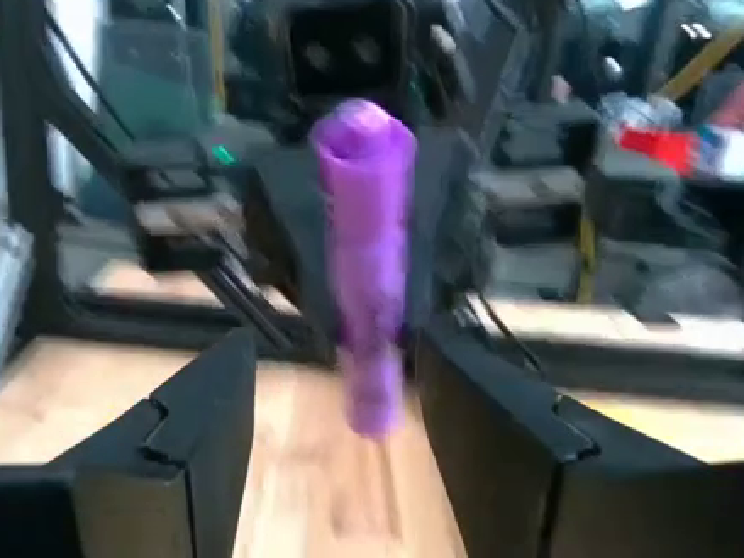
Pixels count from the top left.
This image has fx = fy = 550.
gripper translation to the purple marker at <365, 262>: 6 millimeters to the right, 8 millimeters up, 24 millimeters forward
